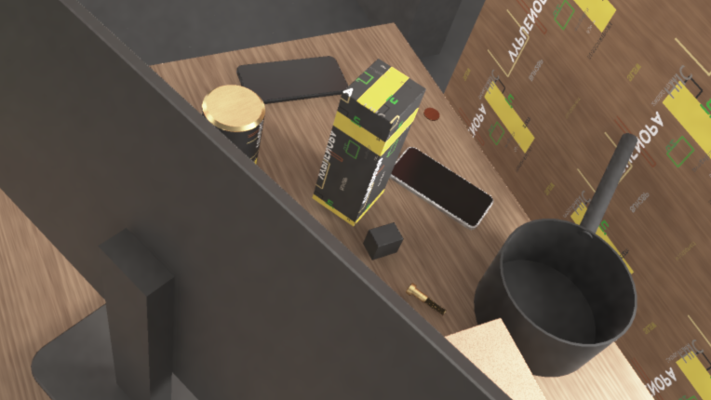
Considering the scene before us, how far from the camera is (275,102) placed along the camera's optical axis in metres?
1.027

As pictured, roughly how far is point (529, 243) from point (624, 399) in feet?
0.723

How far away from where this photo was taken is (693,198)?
0.990 meters

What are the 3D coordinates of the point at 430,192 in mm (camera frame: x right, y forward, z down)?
(102, 984, -11)

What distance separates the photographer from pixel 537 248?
0.936m

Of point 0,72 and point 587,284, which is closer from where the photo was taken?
point 0,72

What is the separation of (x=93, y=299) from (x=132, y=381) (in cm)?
15.1

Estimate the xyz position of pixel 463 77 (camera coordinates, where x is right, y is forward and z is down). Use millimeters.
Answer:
(207, 1385, -234)

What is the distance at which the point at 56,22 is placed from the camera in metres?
0.438

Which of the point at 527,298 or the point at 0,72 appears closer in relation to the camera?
the point at 0,72

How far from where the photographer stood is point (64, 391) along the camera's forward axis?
72.8 centimetres

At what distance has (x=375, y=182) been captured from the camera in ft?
2.911

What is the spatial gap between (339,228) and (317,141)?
5.64 inches

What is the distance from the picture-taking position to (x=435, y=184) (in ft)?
3.262

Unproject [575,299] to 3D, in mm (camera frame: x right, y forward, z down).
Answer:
(286, 938, 129)

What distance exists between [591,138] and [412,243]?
1.258ft

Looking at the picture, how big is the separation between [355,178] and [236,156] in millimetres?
493

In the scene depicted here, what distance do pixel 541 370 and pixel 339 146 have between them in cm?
35.6

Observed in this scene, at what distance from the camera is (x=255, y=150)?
90.1 centimetres

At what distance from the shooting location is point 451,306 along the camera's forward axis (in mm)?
895
